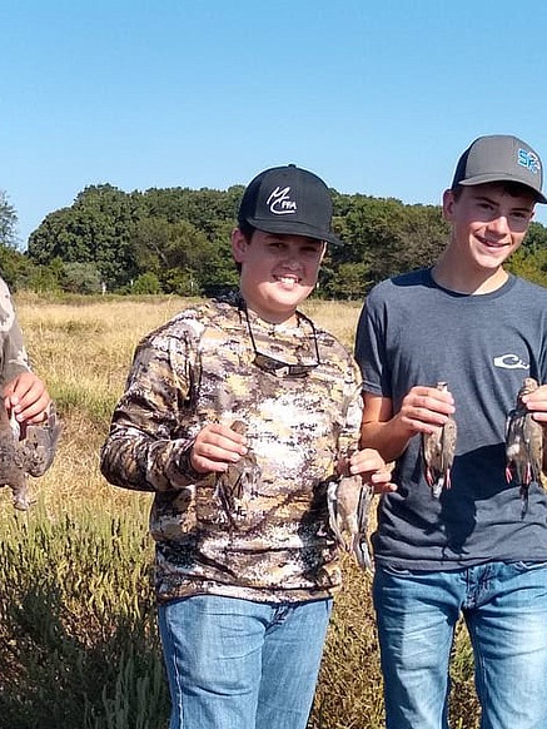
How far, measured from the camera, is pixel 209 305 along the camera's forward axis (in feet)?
9.76

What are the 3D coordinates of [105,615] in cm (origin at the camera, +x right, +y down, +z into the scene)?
(-64, 96, 461)

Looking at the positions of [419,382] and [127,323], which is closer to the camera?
[419,382]

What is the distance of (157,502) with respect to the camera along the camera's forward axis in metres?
2.85

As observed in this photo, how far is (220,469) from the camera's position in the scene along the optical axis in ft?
8.55

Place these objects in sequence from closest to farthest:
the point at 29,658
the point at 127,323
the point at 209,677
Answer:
the point at 209,677 → the point at 29,658 → the point at 127,323

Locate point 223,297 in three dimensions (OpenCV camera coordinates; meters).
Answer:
(-0.12, -0.16, 3.02)

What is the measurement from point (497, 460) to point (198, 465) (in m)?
0.83

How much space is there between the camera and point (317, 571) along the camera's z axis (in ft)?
9.46

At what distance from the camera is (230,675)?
2782 millimetres

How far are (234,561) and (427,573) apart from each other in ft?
1.72

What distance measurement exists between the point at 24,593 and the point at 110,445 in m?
2.01

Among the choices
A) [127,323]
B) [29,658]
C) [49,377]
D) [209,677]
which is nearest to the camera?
[209,677]

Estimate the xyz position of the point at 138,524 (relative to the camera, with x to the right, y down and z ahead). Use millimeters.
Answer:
(-595, 703, 5340)

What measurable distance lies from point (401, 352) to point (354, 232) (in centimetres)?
7464

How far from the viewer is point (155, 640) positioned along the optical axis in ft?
14.4

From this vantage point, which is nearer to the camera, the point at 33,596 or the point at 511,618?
the point at 511,618

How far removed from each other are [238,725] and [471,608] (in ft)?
2.17

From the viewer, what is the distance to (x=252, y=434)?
281 cm

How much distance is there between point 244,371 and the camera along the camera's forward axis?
2.85m

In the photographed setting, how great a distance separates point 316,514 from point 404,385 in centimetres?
43

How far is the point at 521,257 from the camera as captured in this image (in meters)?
31.1

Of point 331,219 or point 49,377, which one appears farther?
point 49,377
